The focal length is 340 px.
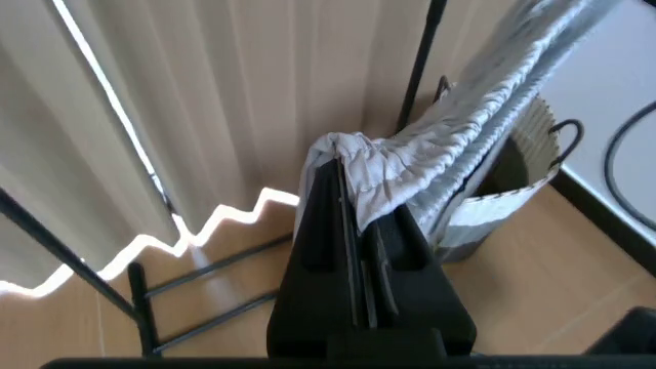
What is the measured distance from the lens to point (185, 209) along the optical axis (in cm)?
101.2

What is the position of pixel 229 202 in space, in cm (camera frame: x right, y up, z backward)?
(-31.6, -6.1, -111.1)

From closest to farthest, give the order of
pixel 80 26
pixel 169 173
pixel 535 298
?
pixel 80 26 < pixel 169 173 < pixel 535 298

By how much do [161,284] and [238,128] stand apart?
536 mm

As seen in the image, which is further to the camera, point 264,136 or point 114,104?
point 264,136

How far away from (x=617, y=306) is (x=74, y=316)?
1681 millimetres

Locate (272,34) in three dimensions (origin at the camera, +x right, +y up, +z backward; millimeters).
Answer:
(-115, 336, -743)

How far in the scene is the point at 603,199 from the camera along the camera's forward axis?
4.076ft

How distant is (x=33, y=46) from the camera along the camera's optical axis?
1.919 ft

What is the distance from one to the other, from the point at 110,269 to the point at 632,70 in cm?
175.2

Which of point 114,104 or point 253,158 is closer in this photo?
point 114,104

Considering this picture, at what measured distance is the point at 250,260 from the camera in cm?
107.1

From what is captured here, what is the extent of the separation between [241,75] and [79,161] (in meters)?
0.442

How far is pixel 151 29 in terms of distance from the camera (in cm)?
64.9

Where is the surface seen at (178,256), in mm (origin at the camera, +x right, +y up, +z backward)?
(-467, -235, -1069)

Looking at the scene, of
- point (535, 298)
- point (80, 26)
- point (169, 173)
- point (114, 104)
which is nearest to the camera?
point (80, 26)

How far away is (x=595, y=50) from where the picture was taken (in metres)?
1.094

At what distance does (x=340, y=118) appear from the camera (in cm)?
103.4

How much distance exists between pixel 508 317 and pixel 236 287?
2.801 ft

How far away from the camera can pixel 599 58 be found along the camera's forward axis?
1.093 meters

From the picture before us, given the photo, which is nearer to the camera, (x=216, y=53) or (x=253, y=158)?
(x=216, y=53)

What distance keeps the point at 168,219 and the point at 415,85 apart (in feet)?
2.633

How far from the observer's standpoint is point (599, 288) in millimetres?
1112
